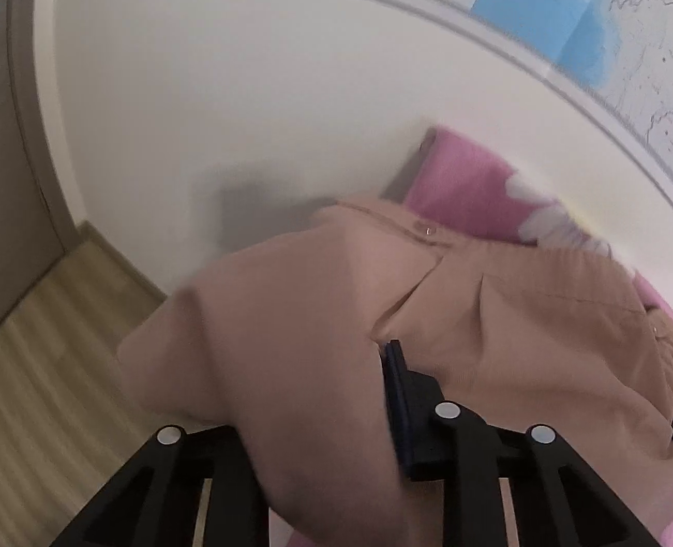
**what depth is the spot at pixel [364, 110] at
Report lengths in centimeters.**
23.9

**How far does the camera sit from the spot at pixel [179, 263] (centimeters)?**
60.2

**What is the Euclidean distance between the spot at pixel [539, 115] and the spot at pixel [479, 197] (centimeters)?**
8.1

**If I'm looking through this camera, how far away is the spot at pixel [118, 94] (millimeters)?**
352

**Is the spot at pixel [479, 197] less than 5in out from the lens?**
no

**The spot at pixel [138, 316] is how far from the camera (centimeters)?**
79.0

